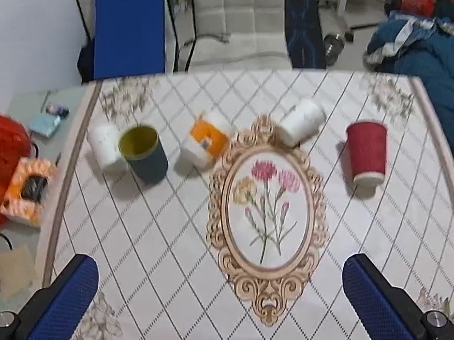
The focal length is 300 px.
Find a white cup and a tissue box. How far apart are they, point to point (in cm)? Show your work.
White cup: at (300, 122), depth: about 53.5 cm
Tissue box: at (29, 191), depth: about 50.7 cm
Difference across the image: about 54.8 cm
Depth difference = 53.5 - 50.7 = 2.8 cm
Distance = sqrt(difference across the image^2 + depth difference^2) = sqrt(54.8^2 + 2.8^2) = 54.9 cm
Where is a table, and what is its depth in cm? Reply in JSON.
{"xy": [169, 300], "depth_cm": 44.8}
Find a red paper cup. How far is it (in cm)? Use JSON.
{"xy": [367, 153], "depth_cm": 48.4}
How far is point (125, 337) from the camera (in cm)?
41.7
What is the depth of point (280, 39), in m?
1.194
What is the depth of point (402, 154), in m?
0.547
